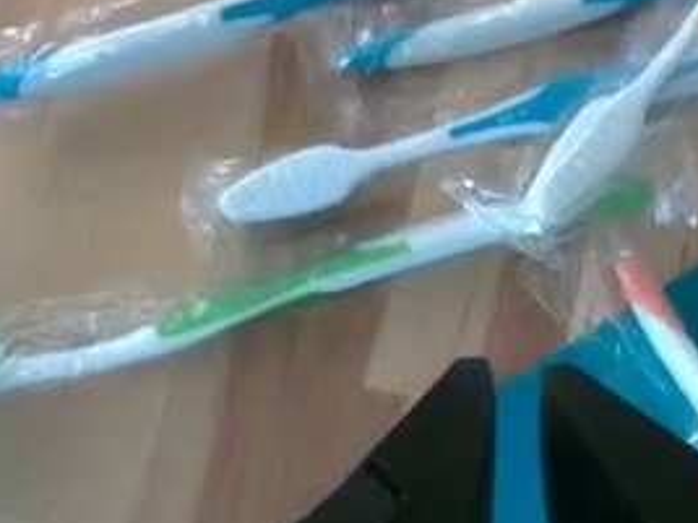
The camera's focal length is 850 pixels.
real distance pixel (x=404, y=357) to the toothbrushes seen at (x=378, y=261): 0.024 m
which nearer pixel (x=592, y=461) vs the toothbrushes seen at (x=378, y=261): Pixel (x=592, y=461)
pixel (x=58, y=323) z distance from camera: 0.202 m
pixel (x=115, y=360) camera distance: 0.196 m
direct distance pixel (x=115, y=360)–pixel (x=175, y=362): 0.013 m
